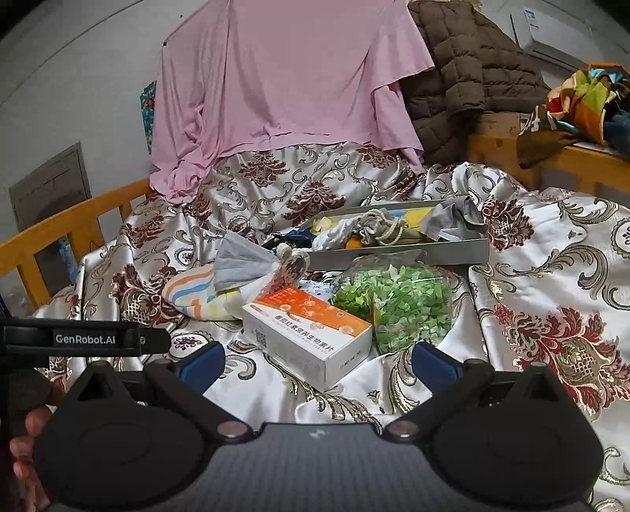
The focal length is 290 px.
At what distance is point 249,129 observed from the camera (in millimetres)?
1112

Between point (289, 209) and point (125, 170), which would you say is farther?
point (125, 170)

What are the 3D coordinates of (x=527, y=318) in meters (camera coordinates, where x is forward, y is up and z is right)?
(0.274, -0.052, 0.242)

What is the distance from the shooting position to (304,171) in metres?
0.83

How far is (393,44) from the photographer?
2.513 feet

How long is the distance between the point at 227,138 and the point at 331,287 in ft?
3.32

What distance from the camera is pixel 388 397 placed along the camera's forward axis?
0.24m

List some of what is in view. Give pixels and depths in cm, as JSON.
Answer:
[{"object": "mask", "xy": [240, 262], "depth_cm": 39.3}, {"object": "brown quilted coat", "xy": [469, 67], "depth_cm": 60.6}, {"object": "cloth", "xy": [189, 294], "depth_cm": 39.5}, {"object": "grey metal tray", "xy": [333, 260], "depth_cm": 45.6}, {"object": "orange-and-white box", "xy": [311, 333], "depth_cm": 28.2}]

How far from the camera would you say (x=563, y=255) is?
0.982 feet

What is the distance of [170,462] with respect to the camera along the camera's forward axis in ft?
0.13

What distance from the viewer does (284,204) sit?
29.79 inches

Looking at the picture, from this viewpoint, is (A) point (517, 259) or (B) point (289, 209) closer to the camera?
(A) point (517, 259)

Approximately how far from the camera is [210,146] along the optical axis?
3.550 ft

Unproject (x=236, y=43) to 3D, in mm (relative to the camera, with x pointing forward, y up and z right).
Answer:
(960, 1018, -365)

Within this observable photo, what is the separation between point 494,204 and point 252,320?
0.47 m

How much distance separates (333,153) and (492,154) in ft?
1.54

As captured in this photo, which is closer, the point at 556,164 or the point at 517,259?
the point at 517,259

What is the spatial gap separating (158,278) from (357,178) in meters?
0.58
